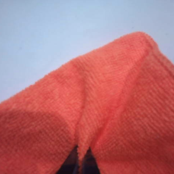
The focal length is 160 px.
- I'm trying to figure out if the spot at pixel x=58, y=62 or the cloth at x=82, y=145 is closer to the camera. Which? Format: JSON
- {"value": "cloth at x=82, y=145"}
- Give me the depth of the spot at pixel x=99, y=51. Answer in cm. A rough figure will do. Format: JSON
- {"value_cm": 12}
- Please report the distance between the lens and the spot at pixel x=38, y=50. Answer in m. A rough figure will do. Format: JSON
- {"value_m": 0.13}
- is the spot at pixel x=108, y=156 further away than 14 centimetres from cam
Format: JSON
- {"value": false}
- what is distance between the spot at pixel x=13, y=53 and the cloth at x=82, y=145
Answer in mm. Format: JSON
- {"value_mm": 84}
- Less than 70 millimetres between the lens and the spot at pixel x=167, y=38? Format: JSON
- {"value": false}
